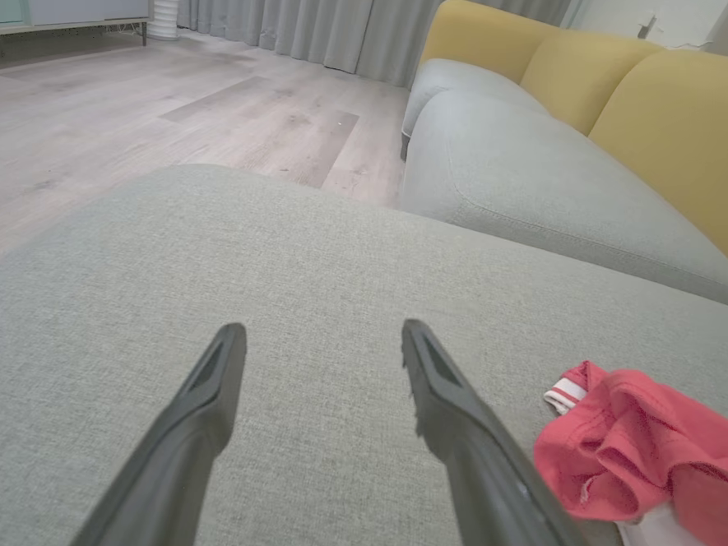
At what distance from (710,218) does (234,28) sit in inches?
150.56

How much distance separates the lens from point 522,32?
2.581 metres

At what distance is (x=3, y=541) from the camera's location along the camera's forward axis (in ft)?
0.440

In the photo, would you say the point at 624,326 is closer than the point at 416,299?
No

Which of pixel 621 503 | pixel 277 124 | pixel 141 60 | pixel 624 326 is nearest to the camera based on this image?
pixel 621 503

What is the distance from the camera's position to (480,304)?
1.105ft

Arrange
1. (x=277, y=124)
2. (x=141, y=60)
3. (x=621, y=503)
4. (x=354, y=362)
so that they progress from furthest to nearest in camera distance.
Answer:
1. (x=141, y=60)
2. (x=277, y=124)
3. (x=354, y=362)
4. (x=621, y=503)

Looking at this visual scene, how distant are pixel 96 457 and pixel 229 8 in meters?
4.194

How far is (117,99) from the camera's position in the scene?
1625 mm

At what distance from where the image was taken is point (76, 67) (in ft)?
6.077

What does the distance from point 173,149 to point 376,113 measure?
1.515 m

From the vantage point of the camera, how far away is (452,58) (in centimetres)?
272.5

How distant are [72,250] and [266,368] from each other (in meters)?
0.189

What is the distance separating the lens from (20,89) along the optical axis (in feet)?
4.804

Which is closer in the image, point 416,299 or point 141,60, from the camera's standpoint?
point 416,299

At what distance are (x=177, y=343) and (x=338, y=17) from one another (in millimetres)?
3877

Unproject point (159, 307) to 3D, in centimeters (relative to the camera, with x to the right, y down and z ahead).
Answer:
(-13.3, 2.2, 24.9)

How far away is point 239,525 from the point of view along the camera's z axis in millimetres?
164

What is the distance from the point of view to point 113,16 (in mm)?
2189

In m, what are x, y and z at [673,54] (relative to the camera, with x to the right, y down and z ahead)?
(0.956, -0.677, 1.335)

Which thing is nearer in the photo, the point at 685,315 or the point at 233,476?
the point at 233,476

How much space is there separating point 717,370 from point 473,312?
0.215 metres

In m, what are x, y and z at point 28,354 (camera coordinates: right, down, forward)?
(-0.187, 0.045, 0.200)
